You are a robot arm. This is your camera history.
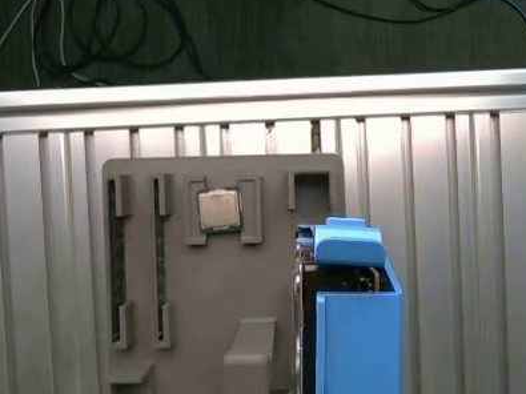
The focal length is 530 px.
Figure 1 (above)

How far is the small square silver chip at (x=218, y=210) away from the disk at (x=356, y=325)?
approx. 34.0 cm
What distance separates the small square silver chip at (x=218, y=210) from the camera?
approx. 45.1 cm
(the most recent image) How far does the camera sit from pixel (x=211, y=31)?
approx. 134.1 cm
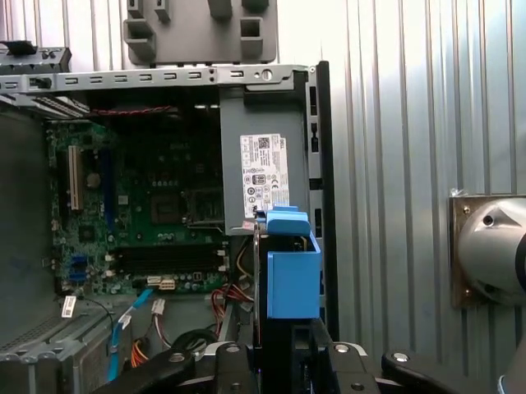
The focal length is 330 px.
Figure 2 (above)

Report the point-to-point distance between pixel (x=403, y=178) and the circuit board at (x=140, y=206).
approx. 37.5 cm
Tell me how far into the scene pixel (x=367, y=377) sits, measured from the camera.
approx. 9.2 cm
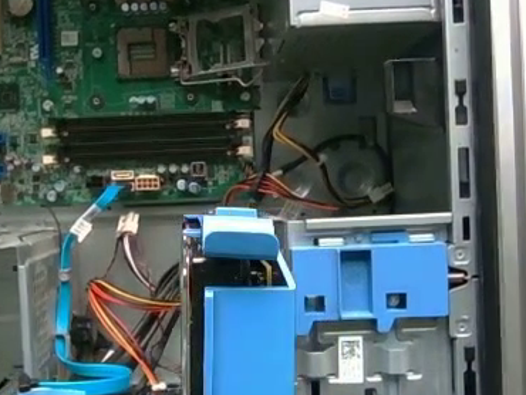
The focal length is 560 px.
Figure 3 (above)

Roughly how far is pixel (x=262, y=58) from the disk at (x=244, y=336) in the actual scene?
approx. 33.4 cm
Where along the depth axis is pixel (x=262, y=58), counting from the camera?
approx. 42.6 cm
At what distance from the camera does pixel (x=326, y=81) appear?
approx. 46.0 cm
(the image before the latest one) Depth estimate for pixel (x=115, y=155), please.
approx. 44.1 cm
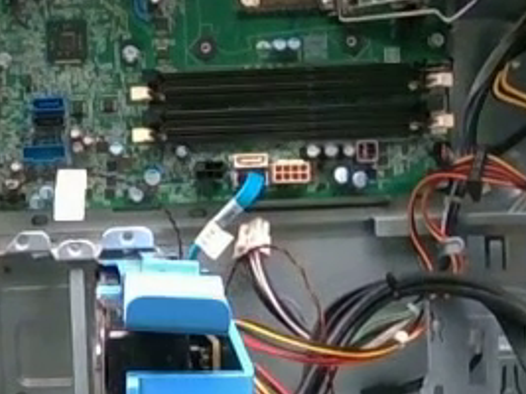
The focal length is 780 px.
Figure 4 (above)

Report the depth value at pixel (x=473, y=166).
approx. 39.0 cm
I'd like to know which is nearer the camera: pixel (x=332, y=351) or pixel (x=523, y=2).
pixel (x=332, y=351)
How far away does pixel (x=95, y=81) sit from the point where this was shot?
approx. 40.0 cm
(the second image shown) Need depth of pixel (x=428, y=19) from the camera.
approx. 46.8 cm
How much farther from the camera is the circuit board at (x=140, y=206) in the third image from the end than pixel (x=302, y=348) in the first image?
31.9 cm
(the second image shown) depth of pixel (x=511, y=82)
approx. 47.2 cm
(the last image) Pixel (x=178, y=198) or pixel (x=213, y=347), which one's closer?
pixel (x=213, y=347)
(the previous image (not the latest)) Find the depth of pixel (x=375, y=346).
approx. 31.0 cm
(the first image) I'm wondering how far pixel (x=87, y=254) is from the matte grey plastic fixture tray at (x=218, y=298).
approx. 12.3 cm
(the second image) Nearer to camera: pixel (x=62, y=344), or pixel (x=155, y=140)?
pixel (x=62, y=344)
